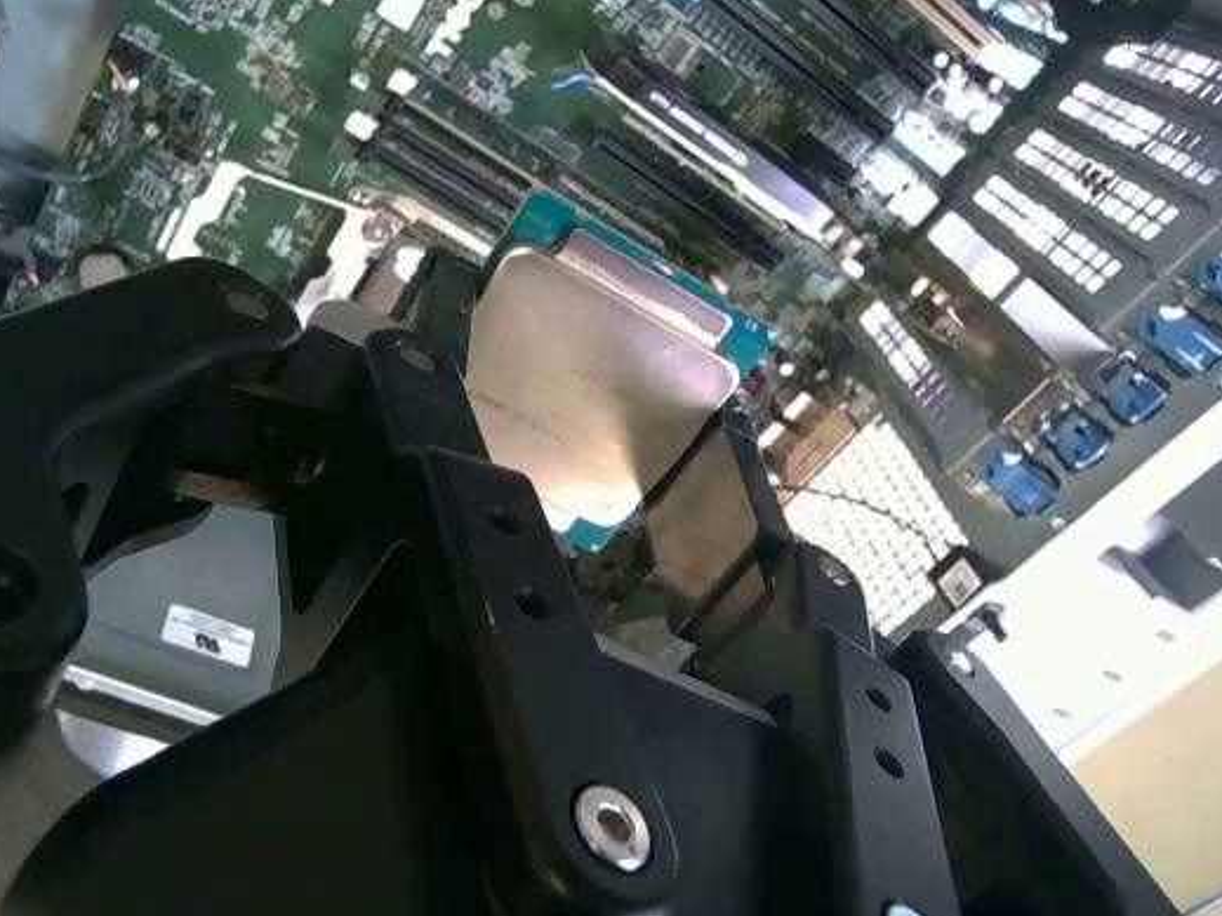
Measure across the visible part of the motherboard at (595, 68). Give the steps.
Physical size ≈ 31.6 cm
Opposite edges: (125, 25), (1006, 106)
Size in the image = √((1006 − 125)² + (106 − 25)²) = 885 px
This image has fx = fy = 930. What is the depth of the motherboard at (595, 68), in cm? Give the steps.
Depth = focal length × physical size ÷ size in the image = 930 × 31.6 ÷ 885 = 33.2 cm
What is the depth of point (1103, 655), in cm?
56.3
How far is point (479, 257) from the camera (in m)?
0.363
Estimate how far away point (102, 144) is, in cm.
33.3
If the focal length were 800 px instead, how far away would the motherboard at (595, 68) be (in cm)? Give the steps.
Depth = focal length × physical size ÷ size in the image = 800 × 31.6 ÷ 885 = 28.6 cm
